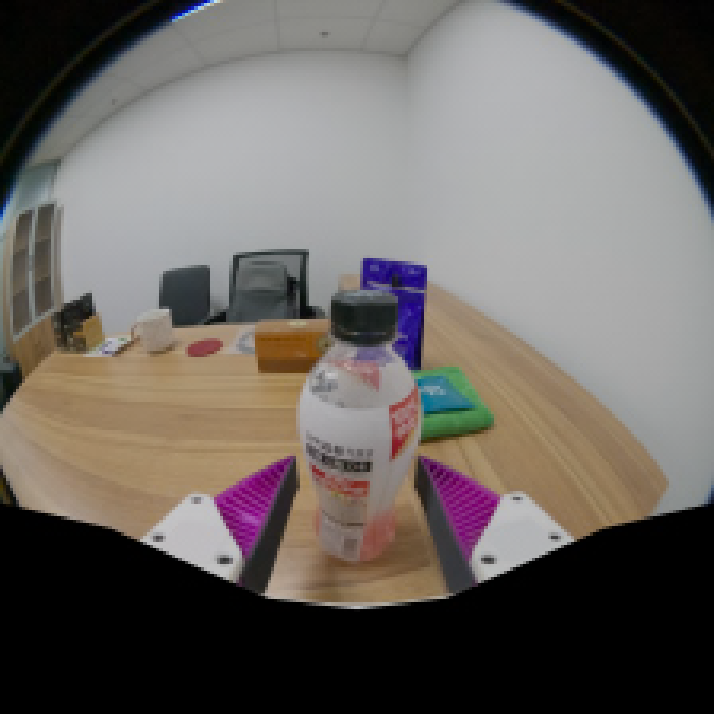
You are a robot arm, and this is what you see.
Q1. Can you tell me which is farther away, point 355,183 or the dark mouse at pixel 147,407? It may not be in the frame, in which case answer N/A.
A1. N/A

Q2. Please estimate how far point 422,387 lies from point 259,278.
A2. 108.5cm

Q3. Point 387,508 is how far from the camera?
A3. 15.9cm

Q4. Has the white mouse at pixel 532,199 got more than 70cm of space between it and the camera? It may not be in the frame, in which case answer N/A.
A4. N/A

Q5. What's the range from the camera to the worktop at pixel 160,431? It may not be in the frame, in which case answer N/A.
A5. 31.2cm

